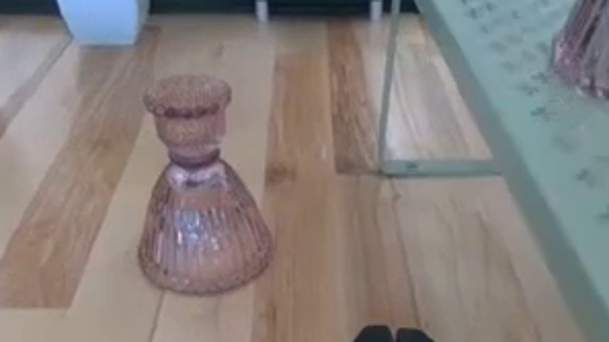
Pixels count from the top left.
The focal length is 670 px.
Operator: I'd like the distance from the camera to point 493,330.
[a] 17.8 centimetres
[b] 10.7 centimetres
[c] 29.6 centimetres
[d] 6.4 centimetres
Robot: [c] 29.6 centimetres
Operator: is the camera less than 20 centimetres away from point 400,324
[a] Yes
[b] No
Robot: [b] No
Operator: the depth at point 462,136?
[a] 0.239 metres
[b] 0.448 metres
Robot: [b] 0.448 metres
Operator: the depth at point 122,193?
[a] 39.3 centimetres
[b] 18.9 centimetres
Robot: [a] 39.3 centimetres
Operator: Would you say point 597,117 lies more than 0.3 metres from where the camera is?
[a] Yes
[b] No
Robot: [b] No
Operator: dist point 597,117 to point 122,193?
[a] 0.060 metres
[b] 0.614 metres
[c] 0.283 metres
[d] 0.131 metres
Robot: [c] 0.283 metres
